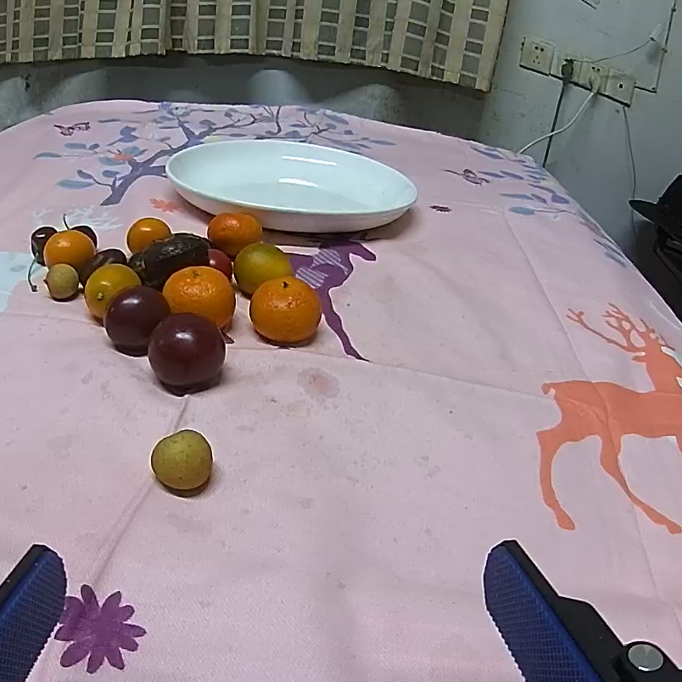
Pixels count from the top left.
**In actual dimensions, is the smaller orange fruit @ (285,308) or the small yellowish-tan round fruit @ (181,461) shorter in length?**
the small yellowish-tan round fruit

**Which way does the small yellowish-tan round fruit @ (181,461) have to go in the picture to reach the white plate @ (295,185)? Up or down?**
up

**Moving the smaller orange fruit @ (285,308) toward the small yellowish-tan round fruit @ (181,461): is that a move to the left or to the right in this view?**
left

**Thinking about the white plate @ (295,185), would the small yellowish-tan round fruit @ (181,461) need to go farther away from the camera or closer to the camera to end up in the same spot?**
farther

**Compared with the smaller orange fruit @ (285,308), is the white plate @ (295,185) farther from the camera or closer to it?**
farther

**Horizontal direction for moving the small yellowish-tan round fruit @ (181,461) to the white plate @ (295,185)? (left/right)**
right

